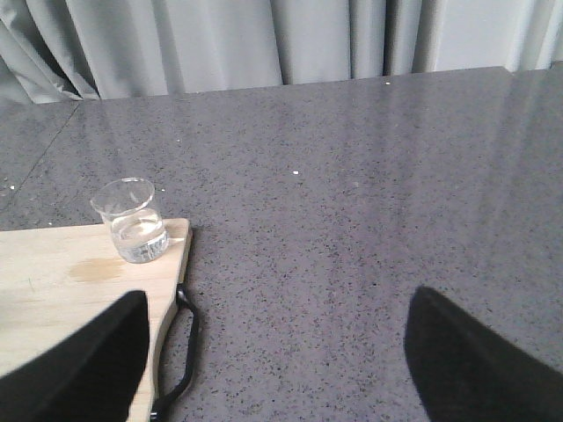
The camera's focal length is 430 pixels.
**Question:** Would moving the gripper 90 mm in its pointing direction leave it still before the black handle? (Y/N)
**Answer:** Y.

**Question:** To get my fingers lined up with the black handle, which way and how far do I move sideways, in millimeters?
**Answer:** Left: 79 mm.

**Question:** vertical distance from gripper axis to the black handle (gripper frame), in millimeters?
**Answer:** Down: 151 mm.

